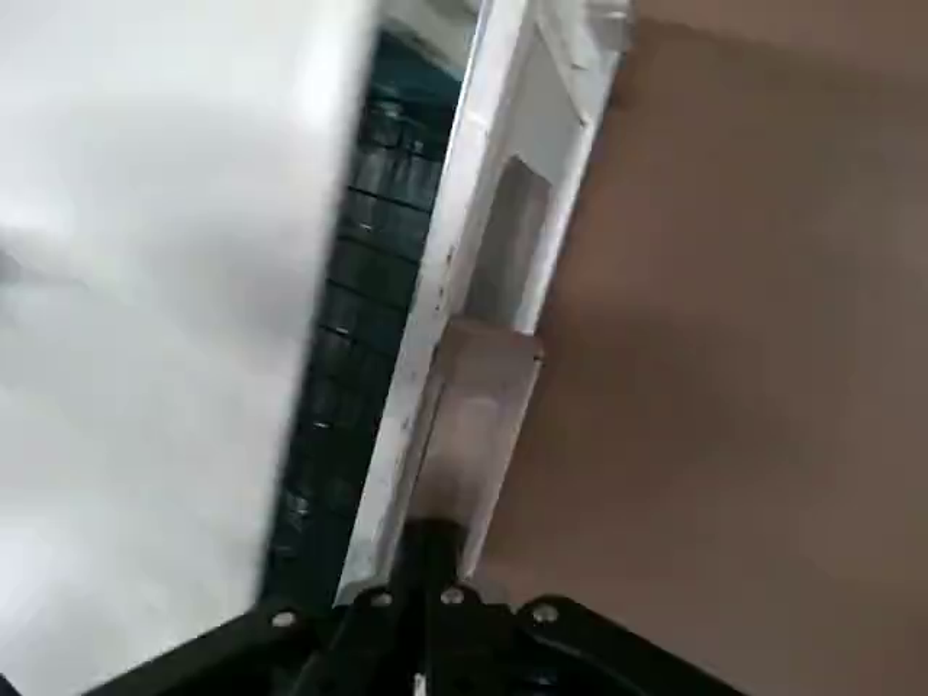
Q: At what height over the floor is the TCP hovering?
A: The tool tip's height over the floor is 16.1 cm.
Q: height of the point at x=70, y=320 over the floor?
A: The point at x=70, y=320 is 16.3 cm above the floor.
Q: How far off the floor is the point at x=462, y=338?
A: Relative to the floor, the height of the point at x=462, y=338 is 17.4 cm.
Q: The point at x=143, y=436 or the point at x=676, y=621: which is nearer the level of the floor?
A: The one that's lower is the point at x=676, y=621.
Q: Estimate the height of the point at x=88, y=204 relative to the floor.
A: The point at x=88, y=204 is 16.2 cm above the floor.
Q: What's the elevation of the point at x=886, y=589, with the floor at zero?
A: The point at x=886, y=589 is 0.0 cm above the floor.
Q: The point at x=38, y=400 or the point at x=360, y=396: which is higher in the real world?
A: The one that's higher is the point at x=38, y=400.
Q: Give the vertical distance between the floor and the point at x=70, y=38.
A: The point at x=70, y=38 is 16.3 cm above the floor.
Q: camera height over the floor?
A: The camera is 28.9 cm above the floor.
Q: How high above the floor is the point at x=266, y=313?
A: Relative to the floor, the height of the point at x=266, y=313 is 15.7 cm.
